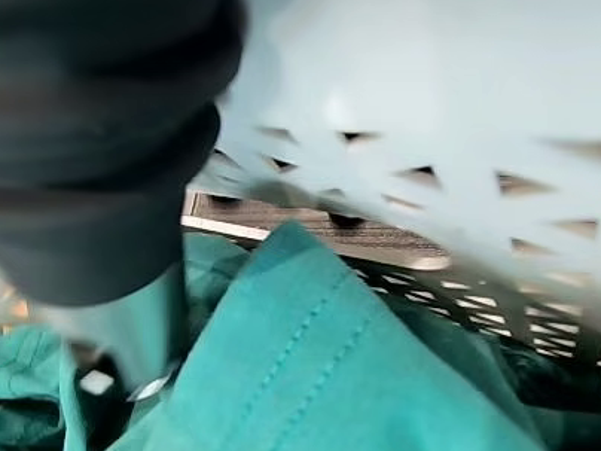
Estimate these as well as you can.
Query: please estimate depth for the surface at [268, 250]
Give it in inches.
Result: 4 inches
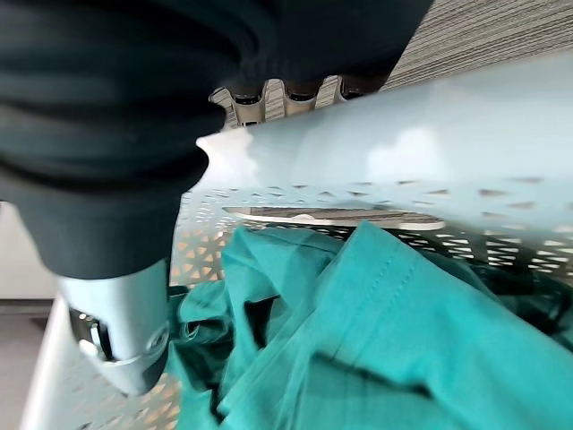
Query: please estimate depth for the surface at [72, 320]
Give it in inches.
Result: 3 inches
